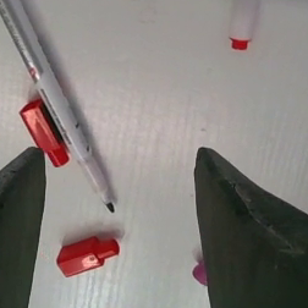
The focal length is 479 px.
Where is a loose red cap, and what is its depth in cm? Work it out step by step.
Location: (88, 254)
Endpoints: (58, 264), (118, 243)
Size in pixels = √((118 - 58)² + (264 - 243)²) = 64 px
Actual size ≈ 3.6 cm
Depth = focal length · actual size / size in pixels = 479 · 3.6 / 64 = 26.9 cm
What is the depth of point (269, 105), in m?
0.217
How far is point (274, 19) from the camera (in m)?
0.202
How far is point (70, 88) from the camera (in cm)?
22.9
